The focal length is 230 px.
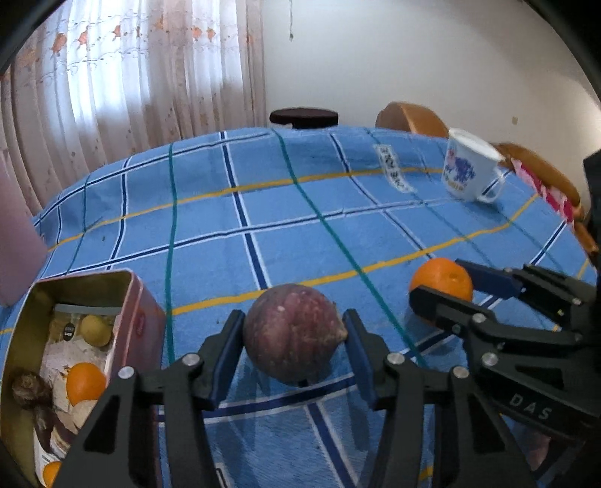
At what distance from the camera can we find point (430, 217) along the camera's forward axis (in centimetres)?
24.4

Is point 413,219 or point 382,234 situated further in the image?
point 413,219

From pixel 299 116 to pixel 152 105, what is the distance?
1178mm

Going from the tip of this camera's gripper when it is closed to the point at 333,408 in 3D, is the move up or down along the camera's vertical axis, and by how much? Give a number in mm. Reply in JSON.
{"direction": "down", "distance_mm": 51}

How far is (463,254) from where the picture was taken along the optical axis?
193 millimetres

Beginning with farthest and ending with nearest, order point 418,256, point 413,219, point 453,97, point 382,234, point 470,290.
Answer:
point 453,97 → point 413,219 → point 382,234 → point 418,256 → point 470,290

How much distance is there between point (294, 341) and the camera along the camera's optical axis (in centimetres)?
9.3

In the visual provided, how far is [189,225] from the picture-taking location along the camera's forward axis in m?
0.23

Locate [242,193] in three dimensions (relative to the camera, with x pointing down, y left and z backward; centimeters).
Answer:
(-7.8, 6.3, -26.9)

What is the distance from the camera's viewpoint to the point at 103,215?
0.773 feet

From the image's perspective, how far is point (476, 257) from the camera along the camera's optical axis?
0.621 feet

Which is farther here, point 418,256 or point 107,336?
point 418,256

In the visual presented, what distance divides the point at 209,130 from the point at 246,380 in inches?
66.63

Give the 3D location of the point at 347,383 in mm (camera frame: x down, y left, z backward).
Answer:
(75, -32, -119)

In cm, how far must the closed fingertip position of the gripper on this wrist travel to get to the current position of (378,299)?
7.2

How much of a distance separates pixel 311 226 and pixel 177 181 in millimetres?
186

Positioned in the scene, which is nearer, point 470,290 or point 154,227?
point 470,290

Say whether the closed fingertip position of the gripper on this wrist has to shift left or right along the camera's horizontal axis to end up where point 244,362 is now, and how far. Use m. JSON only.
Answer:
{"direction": "left", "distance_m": 0.030}

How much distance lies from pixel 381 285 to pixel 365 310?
28 mm

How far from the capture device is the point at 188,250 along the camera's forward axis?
20.1 centimetres

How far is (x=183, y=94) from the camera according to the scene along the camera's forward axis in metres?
0.99

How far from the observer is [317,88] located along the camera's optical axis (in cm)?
186.7

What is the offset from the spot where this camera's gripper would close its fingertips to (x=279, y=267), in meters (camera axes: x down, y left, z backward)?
(-0.026, 0.011, -0.056)

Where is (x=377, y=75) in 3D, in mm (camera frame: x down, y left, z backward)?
(-1782, -823, -1621)

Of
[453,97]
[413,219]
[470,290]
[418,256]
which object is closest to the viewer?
[470,290]

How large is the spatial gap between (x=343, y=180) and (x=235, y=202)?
0.15 m

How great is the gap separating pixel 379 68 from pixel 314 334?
8.264ft
